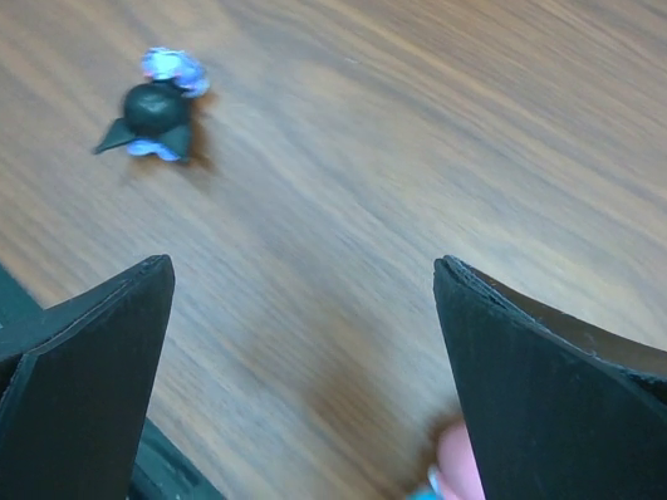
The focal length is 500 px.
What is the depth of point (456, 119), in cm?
26.4
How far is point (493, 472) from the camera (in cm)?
10.4
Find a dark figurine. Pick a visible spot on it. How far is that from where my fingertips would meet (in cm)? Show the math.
Where the fingertips would meet: pixel (300, 265), depth: about 14.9 cm
Dark figurine: pixel (153, 126), depth: about 24.9 cm
Ahead = object depth - fingertip depth = 24.9 - 14.9 = 10.0 cm
Right of the fingertips: about -7.5 cm
Down from the fingertips: about -5.8 cm
Distance = sqrt(ahead^2 + right^2 + down^2) = sqrt(10.0^2 + (-7.5)^2 + (-5.8)^2) = 13.8 cm
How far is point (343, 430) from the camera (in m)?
0.233
